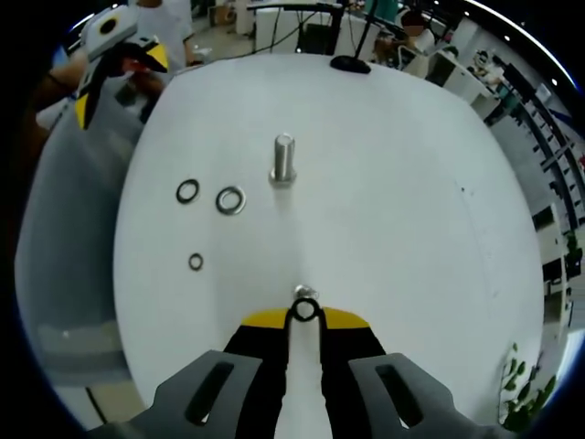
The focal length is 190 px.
The spot at pixel column 416, row 294 is less than 11 centimeters from camera, true? (Y/N)
N.
what is distance of the spot at pixel column 251, row 74 to the camera
32.4 centimeters.
More than 30 centimeters between the camera and the spot at pixel column 199, row 168? (Y/N)
N.
How far off is the spot at pixel column 211, row 164 from whoever took this picture?
22.9 centimeters.
